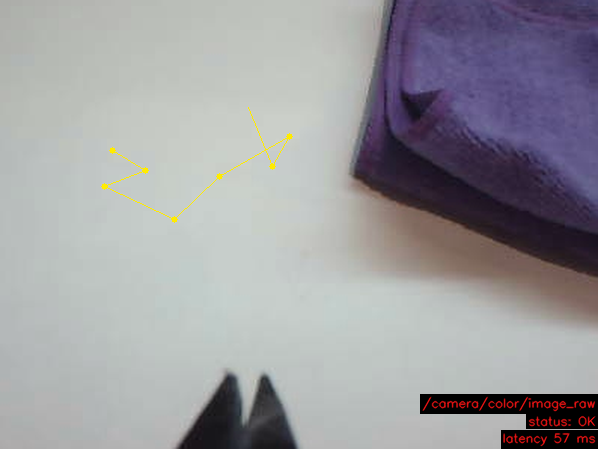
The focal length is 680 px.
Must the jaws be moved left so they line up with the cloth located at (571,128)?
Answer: nope
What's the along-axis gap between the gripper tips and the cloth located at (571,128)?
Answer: The along-axis distance from the fingertips to the cloth located at (571,128) works out to 17.2 cm.
